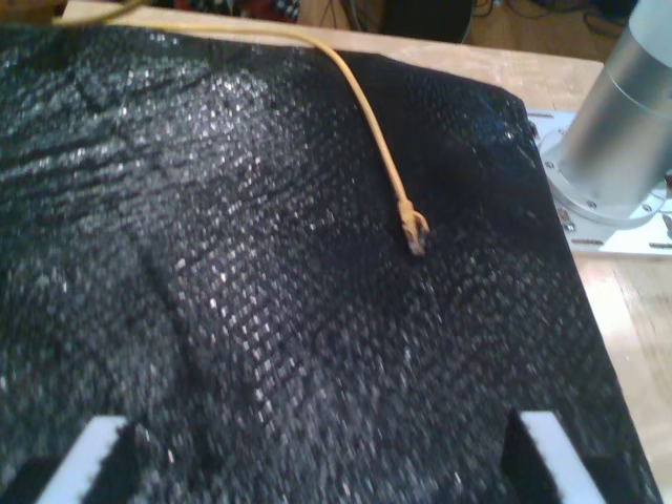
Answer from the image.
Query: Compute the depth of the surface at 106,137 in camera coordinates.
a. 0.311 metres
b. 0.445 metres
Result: b
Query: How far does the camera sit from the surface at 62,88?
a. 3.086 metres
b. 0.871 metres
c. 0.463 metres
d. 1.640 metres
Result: c
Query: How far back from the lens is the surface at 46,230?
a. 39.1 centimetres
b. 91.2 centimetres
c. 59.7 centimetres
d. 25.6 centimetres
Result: a
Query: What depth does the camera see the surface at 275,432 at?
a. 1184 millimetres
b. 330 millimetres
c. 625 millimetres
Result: b
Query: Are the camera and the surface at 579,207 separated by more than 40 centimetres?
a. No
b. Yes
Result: b
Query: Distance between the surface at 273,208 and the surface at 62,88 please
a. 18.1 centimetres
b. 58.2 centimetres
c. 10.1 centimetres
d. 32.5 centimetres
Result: a
